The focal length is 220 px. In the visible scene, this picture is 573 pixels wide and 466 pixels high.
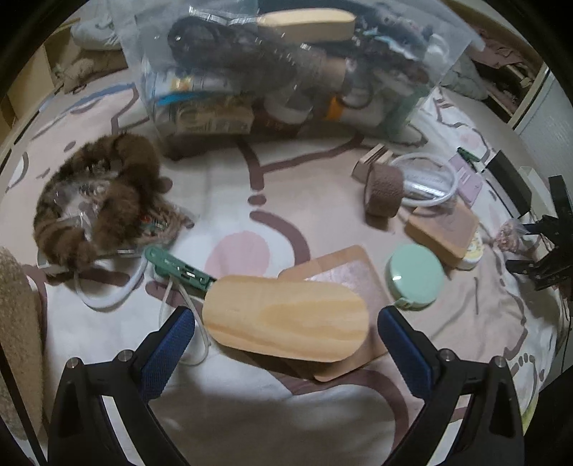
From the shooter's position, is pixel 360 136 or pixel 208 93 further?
pixel 360 136

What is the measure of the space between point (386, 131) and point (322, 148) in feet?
0.416

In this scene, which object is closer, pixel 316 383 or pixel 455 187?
pixel 316 383

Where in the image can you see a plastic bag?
(76,203)

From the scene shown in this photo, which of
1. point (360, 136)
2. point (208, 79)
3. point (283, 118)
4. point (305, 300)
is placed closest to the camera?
point (305, 300)

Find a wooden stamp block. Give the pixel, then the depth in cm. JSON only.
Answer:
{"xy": [442, 229], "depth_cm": 15.4}

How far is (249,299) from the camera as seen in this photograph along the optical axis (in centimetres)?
10.7

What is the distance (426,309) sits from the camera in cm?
13.6

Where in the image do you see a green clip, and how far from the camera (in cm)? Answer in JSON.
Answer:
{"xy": [179, 269], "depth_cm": 12.0}

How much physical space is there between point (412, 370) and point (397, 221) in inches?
5.50

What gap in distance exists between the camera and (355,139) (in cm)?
23.2

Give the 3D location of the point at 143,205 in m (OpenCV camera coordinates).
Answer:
(-0.099, -0.029, 0.131)

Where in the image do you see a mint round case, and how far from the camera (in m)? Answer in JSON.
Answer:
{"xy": [415, 281], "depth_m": 0.137}

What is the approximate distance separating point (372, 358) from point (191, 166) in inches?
8.51

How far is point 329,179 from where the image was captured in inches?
7.51

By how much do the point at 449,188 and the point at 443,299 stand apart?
0.344 ft

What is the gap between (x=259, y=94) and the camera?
0.160m

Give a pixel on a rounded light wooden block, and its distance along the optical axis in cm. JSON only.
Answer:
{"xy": [287, 317], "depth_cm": 10.1}

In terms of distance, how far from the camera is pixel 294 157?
20.2 centimetres

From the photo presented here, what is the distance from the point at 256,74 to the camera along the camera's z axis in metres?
0.139

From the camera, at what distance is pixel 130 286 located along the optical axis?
123 millimetres

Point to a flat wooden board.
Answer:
(346,280)

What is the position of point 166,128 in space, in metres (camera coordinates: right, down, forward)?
(-0.111, -0.110, 0.165)
